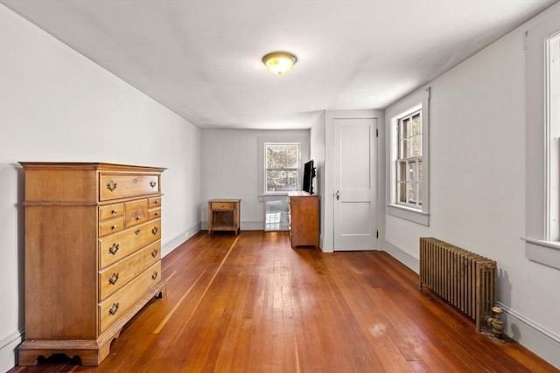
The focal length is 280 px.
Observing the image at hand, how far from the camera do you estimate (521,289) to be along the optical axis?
213cm

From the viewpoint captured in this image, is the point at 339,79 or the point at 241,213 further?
the point at 241,213

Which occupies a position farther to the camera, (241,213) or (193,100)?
(241,213)

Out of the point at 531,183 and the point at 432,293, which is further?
the point at 432,293

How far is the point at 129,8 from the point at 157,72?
1.19 meters

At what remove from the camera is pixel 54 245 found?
1893 mm

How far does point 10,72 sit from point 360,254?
4501 mm

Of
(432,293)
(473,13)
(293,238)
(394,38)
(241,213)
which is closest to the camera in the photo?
(473,13)

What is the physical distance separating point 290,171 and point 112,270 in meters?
5.16

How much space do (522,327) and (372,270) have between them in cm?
176

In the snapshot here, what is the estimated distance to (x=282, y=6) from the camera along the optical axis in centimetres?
182

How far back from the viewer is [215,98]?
396cm

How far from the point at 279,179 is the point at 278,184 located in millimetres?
130

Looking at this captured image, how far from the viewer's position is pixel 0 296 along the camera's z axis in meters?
1.81

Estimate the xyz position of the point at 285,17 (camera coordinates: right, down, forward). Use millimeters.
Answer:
(39, -1177, 1949)

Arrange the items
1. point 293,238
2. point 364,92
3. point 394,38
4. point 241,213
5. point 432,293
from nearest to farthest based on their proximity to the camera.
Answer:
point 394,38 → point 432,293 → point 364,92 → point 293,238 → point 241,213

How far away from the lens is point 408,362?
189 centimetres

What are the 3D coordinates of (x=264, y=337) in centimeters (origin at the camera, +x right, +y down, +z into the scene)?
(-12, 118, 219)

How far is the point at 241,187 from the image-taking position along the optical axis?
22.1ft

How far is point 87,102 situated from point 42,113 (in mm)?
571

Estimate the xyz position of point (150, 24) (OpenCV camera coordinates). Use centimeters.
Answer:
(-95, -118, 205)

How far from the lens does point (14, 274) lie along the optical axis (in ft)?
6.25

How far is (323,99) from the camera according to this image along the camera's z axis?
4.04 metres
